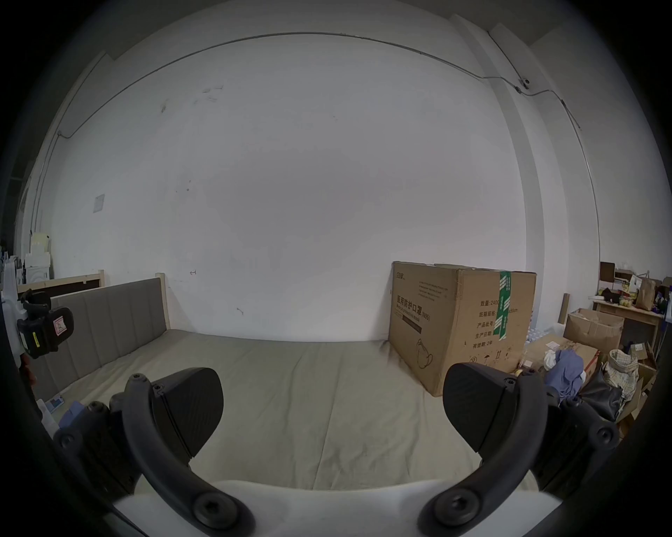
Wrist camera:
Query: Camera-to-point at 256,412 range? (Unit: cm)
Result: 50.9 cm
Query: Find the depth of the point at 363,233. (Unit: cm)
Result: 114.6 cm
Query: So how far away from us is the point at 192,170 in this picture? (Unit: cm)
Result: 100.3 cm
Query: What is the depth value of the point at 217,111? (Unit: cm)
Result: 97.7 cm
